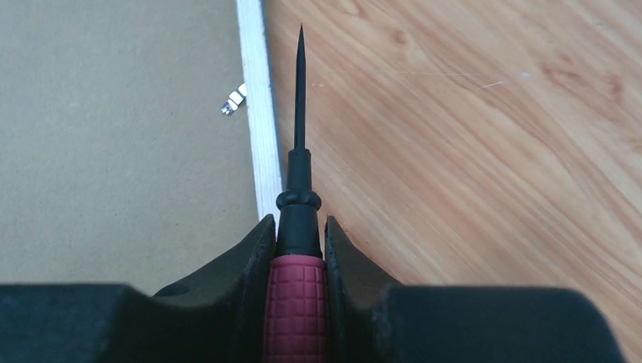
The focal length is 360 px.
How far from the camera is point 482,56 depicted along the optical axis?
22.9 cm

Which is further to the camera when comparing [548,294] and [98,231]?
[98,231]

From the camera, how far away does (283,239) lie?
0.126 meters

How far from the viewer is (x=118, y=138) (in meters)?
0.214

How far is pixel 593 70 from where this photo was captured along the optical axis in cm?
22.9

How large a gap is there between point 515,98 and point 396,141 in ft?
0.263

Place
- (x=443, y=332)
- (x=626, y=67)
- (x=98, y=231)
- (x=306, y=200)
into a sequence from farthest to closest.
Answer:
(x=626, y=67), (x=98, y=231), (x=306, y=200), (x=443, y=332)

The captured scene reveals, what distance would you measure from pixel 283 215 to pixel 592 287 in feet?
0.654

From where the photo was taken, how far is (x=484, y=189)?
8.68 inches

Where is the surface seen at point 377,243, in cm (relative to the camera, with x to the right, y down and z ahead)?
(3.3, 3.7, 21.6)

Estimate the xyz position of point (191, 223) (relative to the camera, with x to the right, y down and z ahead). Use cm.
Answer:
(-7.6, 2.5, 21.0)

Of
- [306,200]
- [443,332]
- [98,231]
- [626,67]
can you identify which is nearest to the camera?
[443,332]

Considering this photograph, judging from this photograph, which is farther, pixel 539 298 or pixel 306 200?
pixel 306 200

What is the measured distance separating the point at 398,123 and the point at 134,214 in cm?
16.7

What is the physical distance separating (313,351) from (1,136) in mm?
233

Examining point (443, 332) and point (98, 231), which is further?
point (98, 231)

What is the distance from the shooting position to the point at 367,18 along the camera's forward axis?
0.231 metres

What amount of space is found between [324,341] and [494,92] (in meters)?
0.191

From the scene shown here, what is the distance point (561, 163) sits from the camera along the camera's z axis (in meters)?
0.223

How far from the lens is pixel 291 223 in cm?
12.8

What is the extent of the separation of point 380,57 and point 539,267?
0.523 feet

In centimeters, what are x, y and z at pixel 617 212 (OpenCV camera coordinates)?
(17.9, 1.9, 22.0)

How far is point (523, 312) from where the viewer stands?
1.29 inches
